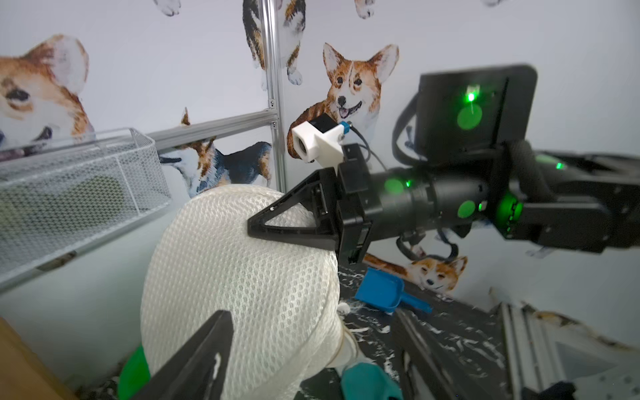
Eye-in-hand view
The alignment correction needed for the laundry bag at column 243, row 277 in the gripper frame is 2.1 in left and 1.7 in down.
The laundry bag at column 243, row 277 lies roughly 3.8 in from the fingertips.
